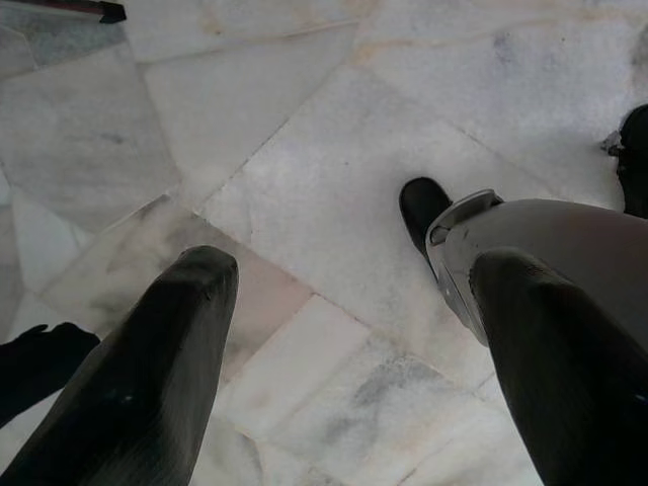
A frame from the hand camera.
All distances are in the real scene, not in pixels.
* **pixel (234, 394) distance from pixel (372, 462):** 27 centimeters
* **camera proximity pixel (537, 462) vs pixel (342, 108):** pixel (537, 462)
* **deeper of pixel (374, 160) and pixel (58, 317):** pixel (58, 317)
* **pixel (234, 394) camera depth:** 71 centimeters
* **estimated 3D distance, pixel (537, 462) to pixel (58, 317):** 86 centimeters
